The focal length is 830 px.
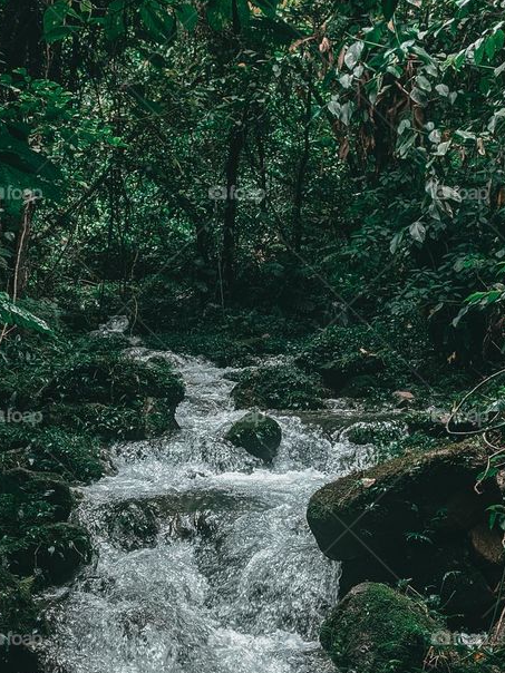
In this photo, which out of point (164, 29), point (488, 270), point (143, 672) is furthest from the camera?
point (488, 270)

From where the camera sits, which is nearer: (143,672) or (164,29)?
(164,29)

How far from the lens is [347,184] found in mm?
16106

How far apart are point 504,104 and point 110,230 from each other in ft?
33.7

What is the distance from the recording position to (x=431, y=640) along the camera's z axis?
5294mm

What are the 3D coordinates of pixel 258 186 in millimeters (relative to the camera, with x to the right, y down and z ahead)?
(95, -3029, 16938)

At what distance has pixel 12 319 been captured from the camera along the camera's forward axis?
14.8 ft

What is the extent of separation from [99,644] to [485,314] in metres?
6.09

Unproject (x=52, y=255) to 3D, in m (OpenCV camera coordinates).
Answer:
(-2.87, -1.16, 11.84)

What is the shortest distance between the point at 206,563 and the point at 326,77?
168 inches

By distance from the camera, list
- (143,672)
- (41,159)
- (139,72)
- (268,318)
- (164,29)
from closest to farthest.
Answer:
1. (41,159)
2. (164,29)
3. (143,672)
4. (139,72)
5. (268,318)

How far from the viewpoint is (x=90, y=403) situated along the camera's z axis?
10504 millimetres

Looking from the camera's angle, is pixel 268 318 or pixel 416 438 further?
pixel 268 318

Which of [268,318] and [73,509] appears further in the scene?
[268,318]

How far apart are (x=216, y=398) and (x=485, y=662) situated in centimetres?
727

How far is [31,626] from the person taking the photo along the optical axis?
5.76 meters

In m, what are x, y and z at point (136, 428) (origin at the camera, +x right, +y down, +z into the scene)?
(-1.40, 1.11, 9.92)

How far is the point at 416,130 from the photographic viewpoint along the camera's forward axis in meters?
8.03

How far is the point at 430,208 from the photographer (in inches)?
337

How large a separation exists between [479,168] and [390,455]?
9.73 ft

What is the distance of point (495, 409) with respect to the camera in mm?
5555

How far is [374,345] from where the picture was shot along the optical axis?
42.3ft

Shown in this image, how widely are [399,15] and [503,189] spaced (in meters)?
1.91
